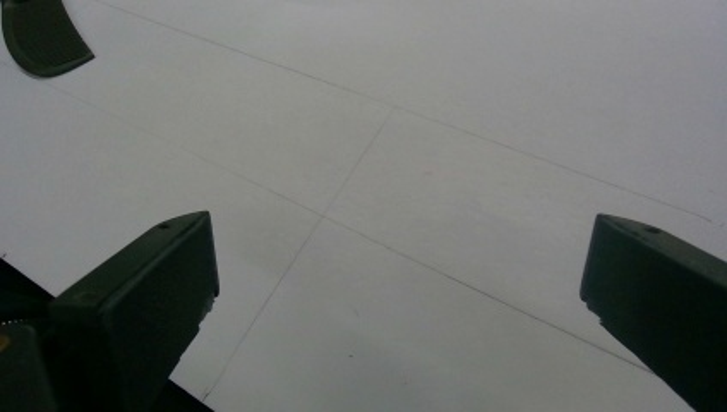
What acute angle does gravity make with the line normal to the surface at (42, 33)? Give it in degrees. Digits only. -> 4
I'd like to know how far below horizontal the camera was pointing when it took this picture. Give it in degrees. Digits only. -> 62
